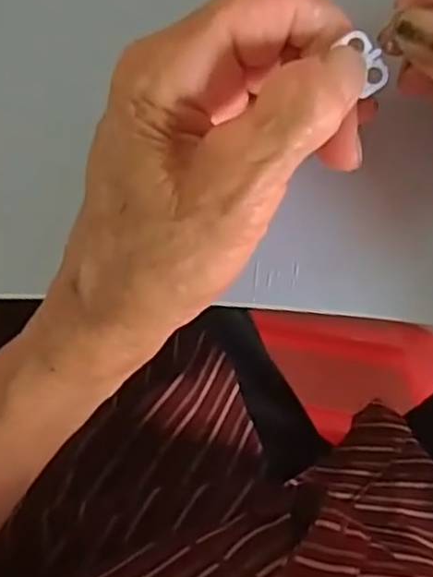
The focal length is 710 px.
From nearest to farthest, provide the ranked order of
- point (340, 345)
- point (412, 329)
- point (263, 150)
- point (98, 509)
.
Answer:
point (263, 150) < point (98, 509) < point (340, 345) < point (412, 329)

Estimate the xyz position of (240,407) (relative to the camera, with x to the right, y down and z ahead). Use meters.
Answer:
(0.015, 0.072, 0.432)

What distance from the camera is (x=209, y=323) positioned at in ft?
1.50

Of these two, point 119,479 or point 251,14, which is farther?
point 119,479

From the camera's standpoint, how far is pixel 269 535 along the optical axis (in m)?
0.32

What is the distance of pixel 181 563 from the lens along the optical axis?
1.027 feet

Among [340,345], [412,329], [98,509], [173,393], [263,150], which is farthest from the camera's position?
[412,329]

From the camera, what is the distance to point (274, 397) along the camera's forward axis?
47.2 centimetres

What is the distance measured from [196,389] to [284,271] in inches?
7.20

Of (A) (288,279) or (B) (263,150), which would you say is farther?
(A) (288,279)

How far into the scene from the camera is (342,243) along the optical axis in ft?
0.86

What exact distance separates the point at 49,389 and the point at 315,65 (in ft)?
0.41

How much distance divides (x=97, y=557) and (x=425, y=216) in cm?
23.2

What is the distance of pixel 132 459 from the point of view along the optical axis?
1.354 ft

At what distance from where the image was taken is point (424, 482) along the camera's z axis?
0.42 metres

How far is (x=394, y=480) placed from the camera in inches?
16.56

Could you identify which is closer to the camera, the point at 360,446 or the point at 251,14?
the point at 251,14

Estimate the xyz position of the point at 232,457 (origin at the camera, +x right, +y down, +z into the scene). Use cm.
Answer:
(1.0, 10.0, 42.2)

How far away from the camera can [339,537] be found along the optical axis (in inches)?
12.58

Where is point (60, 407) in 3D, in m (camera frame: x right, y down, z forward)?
(-0.049, 0.038, 0.234)

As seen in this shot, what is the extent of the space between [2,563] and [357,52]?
28.9cm

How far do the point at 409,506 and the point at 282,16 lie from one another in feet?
1.02

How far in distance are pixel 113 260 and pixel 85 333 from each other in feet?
0.08
